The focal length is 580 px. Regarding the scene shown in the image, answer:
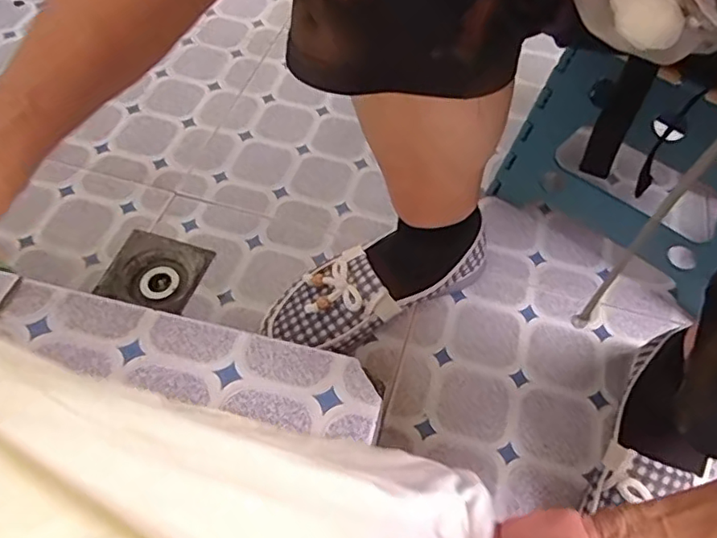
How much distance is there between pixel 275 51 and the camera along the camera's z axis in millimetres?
825

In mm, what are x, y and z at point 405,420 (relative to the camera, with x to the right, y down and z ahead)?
(42, 136, 524)

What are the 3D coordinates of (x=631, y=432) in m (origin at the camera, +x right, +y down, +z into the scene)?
(0.222, 0.133, 0.468)

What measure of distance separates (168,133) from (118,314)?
341mm

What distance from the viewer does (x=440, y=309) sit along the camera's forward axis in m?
0.59

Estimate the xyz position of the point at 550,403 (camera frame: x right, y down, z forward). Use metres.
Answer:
(0.179, 0.126, 0.540)

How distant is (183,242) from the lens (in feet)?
2.09

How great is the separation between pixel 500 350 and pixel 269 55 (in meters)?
0.52

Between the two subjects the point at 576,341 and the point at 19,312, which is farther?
the point at 576,341

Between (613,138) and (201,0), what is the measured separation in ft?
1.03

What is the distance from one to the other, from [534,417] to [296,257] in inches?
11.35

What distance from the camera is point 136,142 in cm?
70.9

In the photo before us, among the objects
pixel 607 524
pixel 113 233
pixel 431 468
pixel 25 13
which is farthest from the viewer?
pixel 25 13

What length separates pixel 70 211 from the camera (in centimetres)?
63.7

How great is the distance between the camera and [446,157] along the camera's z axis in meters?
0.38

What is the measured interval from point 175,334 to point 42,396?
123 mm

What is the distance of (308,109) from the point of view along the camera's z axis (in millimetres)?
759

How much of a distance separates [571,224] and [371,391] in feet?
1.20

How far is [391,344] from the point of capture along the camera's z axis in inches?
22.39

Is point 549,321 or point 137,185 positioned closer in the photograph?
point 549,321

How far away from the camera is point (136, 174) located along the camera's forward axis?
26.99 inches

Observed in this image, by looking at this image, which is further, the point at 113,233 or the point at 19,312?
the point at 113,233

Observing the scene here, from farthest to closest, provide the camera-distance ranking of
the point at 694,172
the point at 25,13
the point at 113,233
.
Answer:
1. the point at 25,13
2. the point at 113,233
3. the point at 694,172
